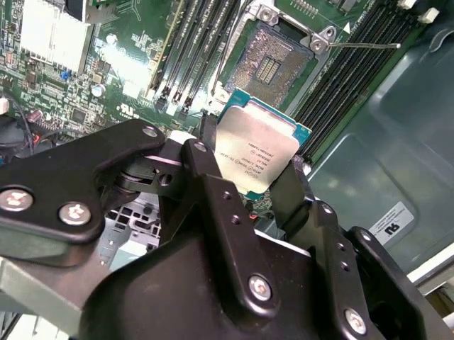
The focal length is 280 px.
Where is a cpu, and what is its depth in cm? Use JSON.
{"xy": [259, 146], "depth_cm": 14.5}
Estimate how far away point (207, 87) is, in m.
0.24
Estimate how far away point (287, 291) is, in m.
0.07
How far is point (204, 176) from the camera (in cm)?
8.9
